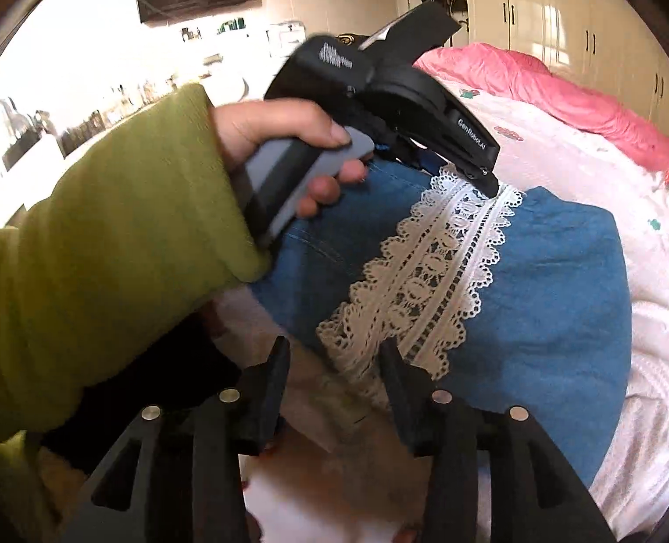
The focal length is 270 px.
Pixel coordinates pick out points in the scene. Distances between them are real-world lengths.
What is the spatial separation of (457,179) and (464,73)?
2.371ft

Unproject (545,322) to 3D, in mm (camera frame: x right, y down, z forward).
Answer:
(120, 28, 116)

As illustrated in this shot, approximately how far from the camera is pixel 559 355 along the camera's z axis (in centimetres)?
10.3

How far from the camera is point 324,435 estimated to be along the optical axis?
5.08 inches

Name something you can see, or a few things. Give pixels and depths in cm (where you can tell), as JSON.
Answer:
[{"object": "pants", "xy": [551, 288], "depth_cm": 12.7}, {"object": "white lace strip", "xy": [429, 270]}]

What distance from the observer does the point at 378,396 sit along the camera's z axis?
11.5 centimetres

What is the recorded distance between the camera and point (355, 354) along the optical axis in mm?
125

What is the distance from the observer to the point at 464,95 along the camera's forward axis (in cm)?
46.5

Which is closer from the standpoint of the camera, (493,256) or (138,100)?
(493,256)

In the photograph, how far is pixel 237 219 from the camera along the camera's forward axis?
116 mm

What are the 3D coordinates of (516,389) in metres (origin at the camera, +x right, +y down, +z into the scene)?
(0.089, 0.058, 0.100)

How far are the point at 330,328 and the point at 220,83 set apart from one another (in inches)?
53.88

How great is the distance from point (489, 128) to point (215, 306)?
462 mm

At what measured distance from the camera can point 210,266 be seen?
12.2cm

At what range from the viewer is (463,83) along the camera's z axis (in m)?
0.605

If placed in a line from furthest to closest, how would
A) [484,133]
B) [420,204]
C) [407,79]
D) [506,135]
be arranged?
1. [506,135]
2. [420,204]
3. [484,133]
4. [407,79]

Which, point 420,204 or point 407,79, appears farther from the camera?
point 420,204

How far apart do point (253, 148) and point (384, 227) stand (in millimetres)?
93
